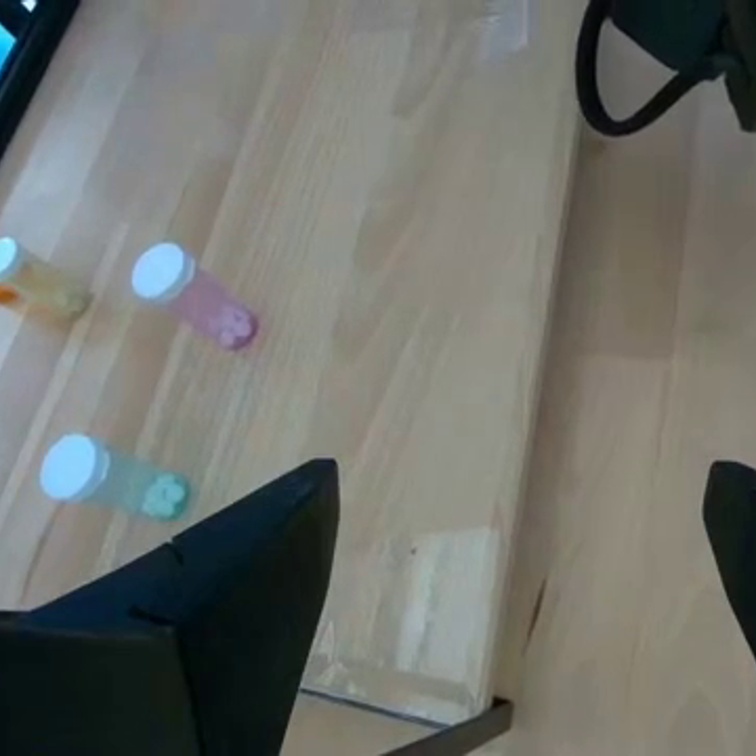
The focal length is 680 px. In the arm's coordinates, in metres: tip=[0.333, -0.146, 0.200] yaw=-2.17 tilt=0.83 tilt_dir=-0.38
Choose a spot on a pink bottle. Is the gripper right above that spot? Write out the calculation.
Pink bottle: pixel (169, 280)
Spot straight below the gripper: (593, 637)
Gap right in the picture ~ -0.163 m
Gap up in the picture ~ 0.137 m
Picture right, in the arm's axes = (cos(yaw), sin(yaw)) = (cos(-2.17), sin(-2.17)) = (-0.564, -0.826)
Picture up, in the arm's axes = (-sin(yaw), cos(yaw)) = (0.826, -0.564)
Move = gap right * picture right + gap up * picture up = -0.163 * (-0.564, -0.826) + 0.137 * (0.826, -0.564) = (0.205, 0.057) m
Target = tip + move = (0.333, -0.146) + (0.205, 0.057) = (0.538, -0.089) m
Distance to move = sqrt(0.205**2 + 0.057**2) = 0.213 m
Lined up (within 0.02 m)? 0.213 >= 0.02, so no
